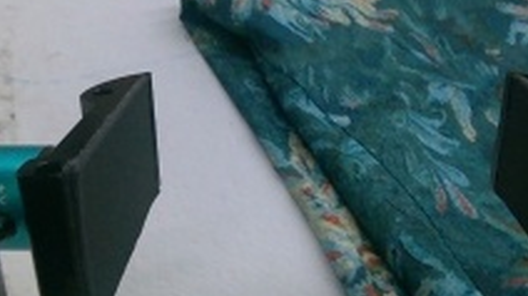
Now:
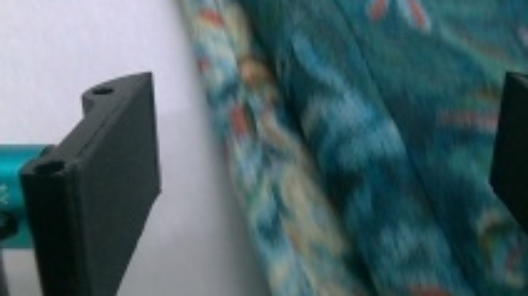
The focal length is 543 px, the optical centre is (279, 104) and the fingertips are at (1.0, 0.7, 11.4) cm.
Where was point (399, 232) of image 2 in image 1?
out of view
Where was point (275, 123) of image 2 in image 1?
out of view
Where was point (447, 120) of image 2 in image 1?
[508, 285]
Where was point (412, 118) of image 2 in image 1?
[487, 285]
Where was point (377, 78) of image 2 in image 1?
[459, 259]
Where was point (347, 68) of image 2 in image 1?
[441, 255]
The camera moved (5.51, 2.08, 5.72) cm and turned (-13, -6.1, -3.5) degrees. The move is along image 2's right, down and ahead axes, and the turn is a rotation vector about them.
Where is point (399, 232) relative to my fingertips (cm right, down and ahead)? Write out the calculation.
In image 1: out of view, so can't triangulate
Depth by eye ≈ 10.9 cm
Right of the camera = (x - centre x) × depth / focal length = (399 - 279) × 10.9 / 543 = 2.4 cm
Down from the camera = (y - centre y) × depth / focal length = (232 - 104) × 10.9 / 543 = 2.6 cm
From the fingertips = (right, down, depth) - fingertips = (2.4, 2.6, 10.9) - (1.0, 0.7, 11.4) = (1.4, 1.9, -0.5) cm
If I closed now, would that point be between the fingertips? maybe
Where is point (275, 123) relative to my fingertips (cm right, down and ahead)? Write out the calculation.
In image 1: out of view, so can't triangulate
Depth by eye ≈ 12.3 cm
Right of the camera = (x - centre x) × depth / focal length = (275 - 279) × 12.3 / 543 = -0.1 cm
Down from the camera = (y - centre y) × depth / focal length = (123 - 104) × 12.3 / 543 = 0.4 cm
From the fingertips = (right, down, depth) - fingertips = (-0.1, 0.4, 12.3) - (1.0, 0.7, 11.4) = (-1.1, -0.3, 0.9) cm
If I closed now, would that point be between the fingertips? maybe
